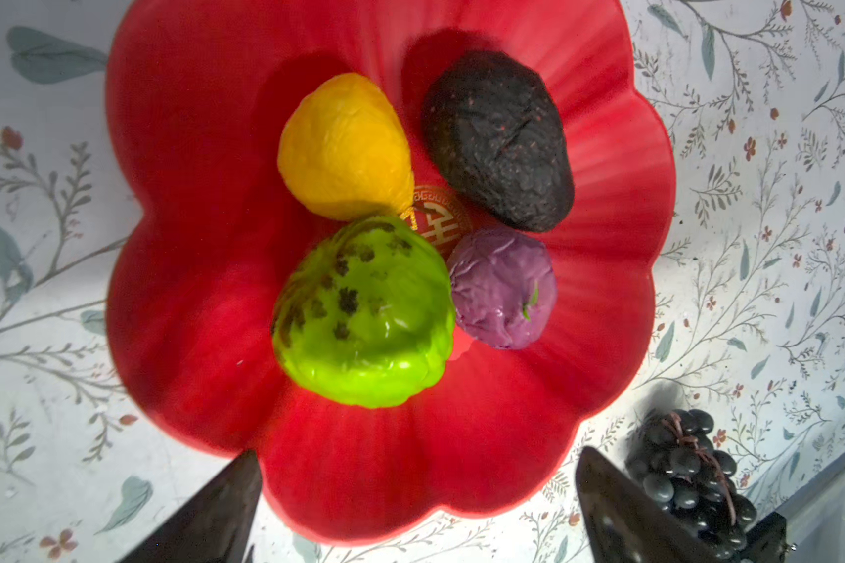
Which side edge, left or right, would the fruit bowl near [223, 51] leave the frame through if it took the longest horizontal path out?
right

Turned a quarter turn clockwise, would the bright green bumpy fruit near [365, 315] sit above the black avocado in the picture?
yes

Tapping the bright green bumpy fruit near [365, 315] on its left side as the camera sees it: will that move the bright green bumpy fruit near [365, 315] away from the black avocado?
no

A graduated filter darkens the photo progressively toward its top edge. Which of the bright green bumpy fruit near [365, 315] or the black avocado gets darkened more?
the black avocado

